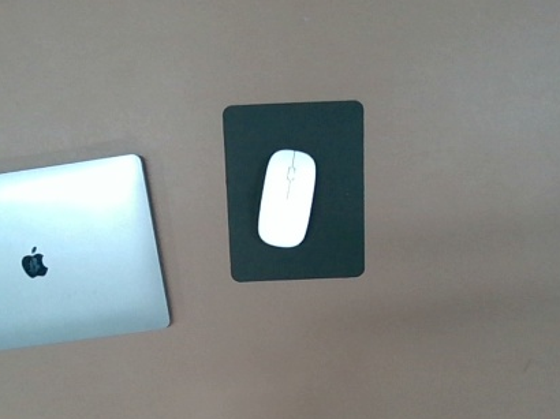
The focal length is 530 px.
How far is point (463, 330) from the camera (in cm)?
67.4
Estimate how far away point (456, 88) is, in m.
0.613
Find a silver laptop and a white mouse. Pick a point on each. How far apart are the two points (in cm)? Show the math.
Silver laptop: pixel (29, 257), depth ≈ 63.8 cm
White mouse: pixel (290, 182), depth ≈ 60.8 cm
Offset across the image ≈ 32.5 cm
Depth offset = 63.8 − 60.8 = 3.0 cm
Straight-line distance = √(offset across the image² + depth offset²) = √(32.5² + 3.0²) = 32.6 cm
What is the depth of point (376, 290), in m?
0.661
